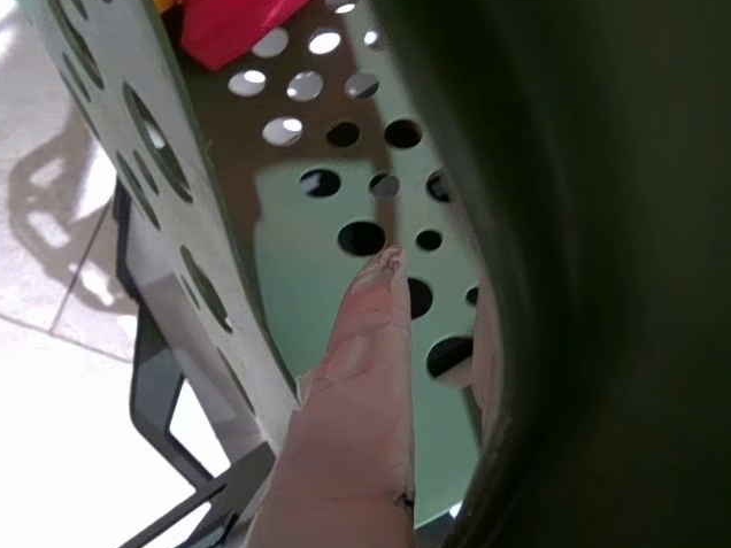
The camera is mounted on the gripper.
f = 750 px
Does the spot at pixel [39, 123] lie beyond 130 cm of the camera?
No
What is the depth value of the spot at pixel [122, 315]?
77.5 cm
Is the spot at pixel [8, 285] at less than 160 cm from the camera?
Yes
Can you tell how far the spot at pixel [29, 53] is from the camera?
67.6 cm
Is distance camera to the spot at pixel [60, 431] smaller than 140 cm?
Yes
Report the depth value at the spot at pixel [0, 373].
77.7 cm
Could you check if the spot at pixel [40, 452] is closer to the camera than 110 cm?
Yes
